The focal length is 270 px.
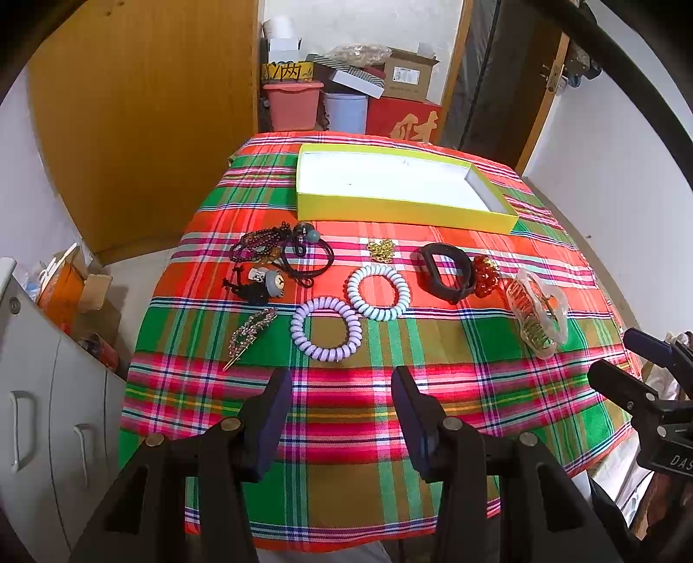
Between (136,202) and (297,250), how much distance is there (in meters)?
0.855

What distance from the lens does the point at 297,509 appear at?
120mm

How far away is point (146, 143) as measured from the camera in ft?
1.713

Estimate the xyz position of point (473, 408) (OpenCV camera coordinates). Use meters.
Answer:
(0.095, 0.077, 0.168)

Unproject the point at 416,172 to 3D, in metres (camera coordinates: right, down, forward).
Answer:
(0.113, -0.200, 0.366)

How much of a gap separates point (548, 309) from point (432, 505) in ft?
0.645

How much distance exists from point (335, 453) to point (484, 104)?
2150mm

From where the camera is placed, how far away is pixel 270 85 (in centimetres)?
69.8

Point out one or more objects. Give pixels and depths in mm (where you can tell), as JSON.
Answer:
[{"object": "pale blue coil tie", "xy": [378, 292]}, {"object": "jewelled clip", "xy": [248, 335], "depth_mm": 186}, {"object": "black wristband", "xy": [445, 273]}, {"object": "lilac coil hair tie", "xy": [326, 328]}]

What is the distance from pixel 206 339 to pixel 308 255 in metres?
0.117

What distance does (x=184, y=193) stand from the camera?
0.723m

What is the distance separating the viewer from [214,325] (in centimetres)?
18.8

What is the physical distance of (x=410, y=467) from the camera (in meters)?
0.141

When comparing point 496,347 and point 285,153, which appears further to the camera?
point 285,153

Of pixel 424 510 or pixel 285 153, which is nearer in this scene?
pixel 424 510

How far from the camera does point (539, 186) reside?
1516mm

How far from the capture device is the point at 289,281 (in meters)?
0.220

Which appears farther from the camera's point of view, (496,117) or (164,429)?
(496,117)
